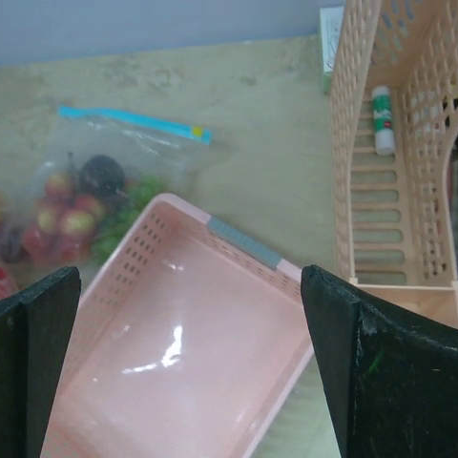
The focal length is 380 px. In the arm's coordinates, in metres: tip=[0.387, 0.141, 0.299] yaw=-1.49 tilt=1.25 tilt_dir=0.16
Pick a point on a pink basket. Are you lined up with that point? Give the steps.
Pink basket: at (189, 352)
Where the gripper would land if it went straight down: (251, 336)
Offset right in the picture ≈ -0.070 m
Offset up in the picture ≈ -0.016 m
Picture right, in the arm's axes = (cos(yaw), sin(yaw)) = (cos(-1.49), sin(-1.49)) = (0.081, -0.997)
Picture up, in the arm's axes = (-sin(yaw), cos(yaw)) = (0.997, 0.081)
Move = offset right × picture right + offset up × picture up = -0.070 × (0.081, -0.997) + (-0.016) × (0.997, 0.081) = (-0.022, 0.068) m
New position = tip + move = (0.387, 0.141) + (-0.022, 0.068) = (0.365, 0.209) m
Length of the move = √((-0.022)² + 0.068²) = 0.071 m
Lined up (within 0.02 m)? 0.071 ≥ 0.02, so no
